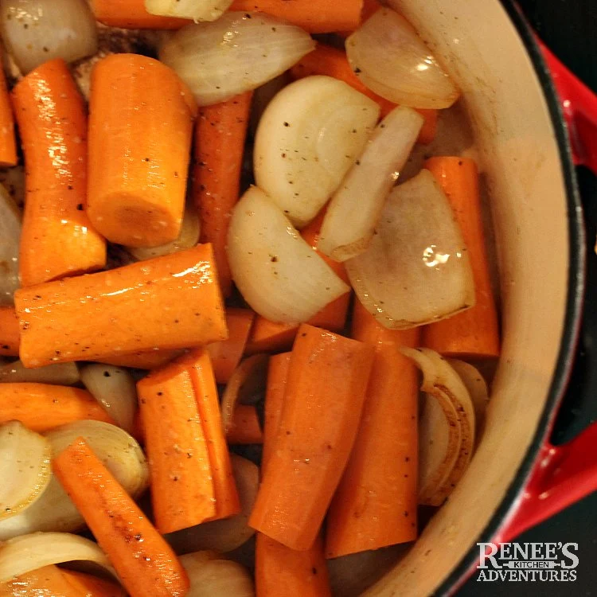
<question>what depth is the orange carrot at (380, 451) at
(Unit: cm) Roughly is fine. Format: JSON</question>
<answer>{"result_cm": 30}</answer>
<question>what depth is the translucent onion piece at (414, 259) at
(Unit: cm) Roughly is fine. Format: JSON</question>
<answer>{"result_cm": 30}</answer>
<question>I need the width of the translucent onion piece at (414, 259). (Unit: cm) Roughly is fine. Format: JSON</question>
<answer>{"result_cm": 4}</answer>
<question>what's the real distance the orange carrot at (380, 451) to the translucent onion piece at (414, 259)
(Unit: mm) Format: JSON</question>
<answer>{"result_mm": 60}</answer>
